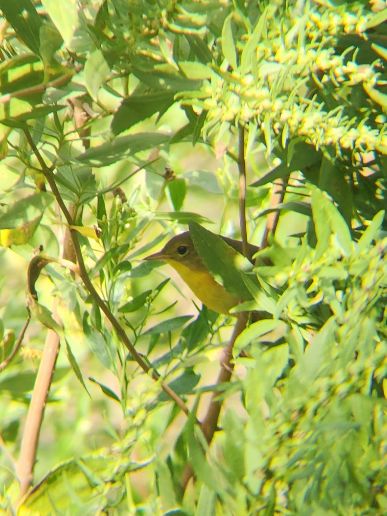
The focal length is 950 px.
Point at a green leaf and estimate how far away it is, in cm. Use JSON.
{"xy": [121, 148], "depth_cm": 51.6}
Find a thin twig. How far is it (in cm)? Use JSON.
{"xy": [91, 286], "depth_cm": 53.1}
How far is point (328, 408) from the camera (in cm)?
41.3
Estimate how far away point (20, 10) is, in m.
0.474
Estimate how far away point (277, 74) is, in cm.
45.2
